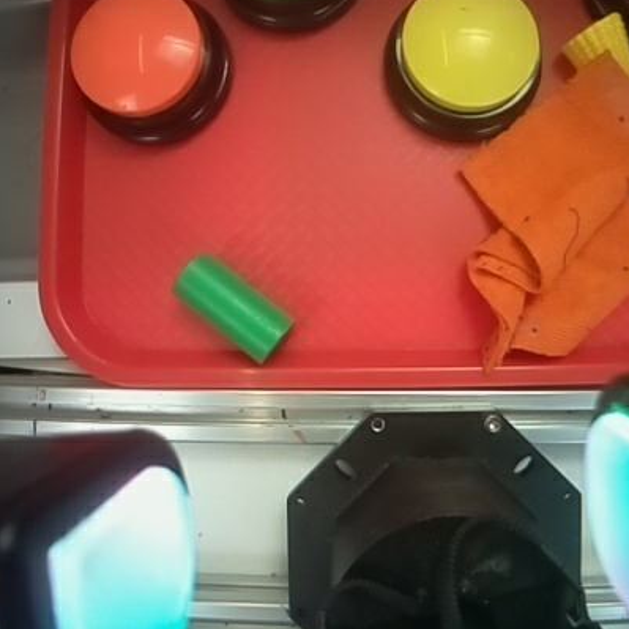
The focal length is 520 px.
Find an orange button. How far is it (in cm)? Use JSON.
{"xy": [141, 54], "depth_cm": 25.0}
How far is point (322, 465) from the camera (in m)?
0.265
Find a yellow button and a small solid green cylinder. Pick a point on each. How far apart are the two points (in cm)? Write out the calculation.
Yellow button: at (467, 51), depth ≈ 25.1 cm
Small solid green cylinder: at (235, 308), depth ≈ 25.7 cm
Difference in the image plane ≈ 17.0 cm
Depth difference = 25.7 - 25.1 = 0.6 cm
Distance = √(difference in the image plane² + depth difference²) = √(17.0² + 0.6²) = 17.0 cm
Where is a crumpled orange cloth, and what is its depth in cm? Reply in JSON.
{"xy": [563, 221], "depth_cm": 25.9}
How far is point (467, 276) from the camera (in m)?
0.284
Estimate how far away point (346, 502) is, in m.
0.260
